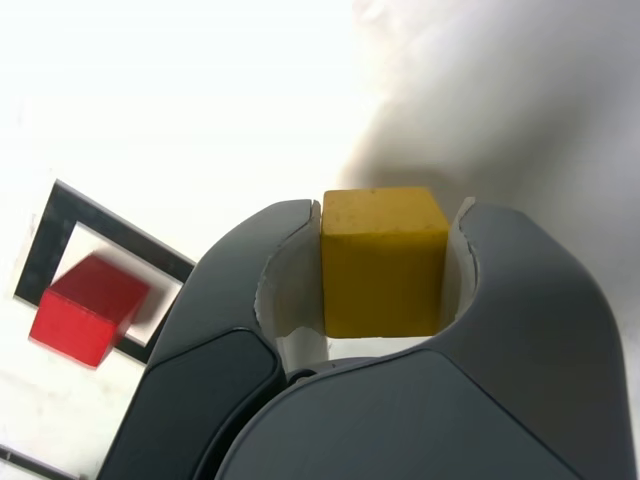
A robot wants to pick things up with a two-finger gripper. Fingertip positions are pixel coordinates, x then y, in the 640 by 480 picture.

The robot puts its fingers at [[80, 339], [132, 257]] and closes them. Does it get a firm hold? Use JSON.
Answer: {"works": true}

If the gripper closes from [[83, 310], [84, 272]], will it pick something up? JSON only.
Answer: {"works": false, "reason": "too_narrow"}

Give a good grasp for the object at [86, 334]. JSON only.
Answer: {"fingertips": [[53, 273], [150, 324]]}

